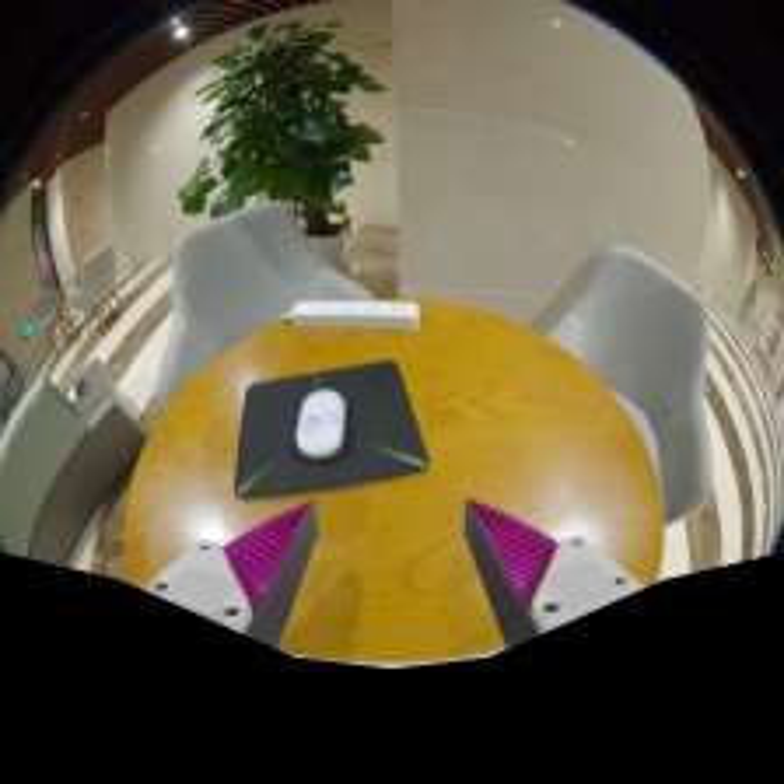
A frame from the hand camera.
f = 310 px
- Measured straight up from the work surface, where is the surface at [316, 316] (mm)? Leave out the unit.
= 22
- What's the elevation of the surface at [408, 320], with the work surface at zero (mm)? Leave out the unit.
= 21
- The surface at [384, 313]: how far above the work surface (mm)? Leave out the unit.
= 28
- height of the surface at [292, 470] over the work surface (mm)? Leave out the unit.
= 0
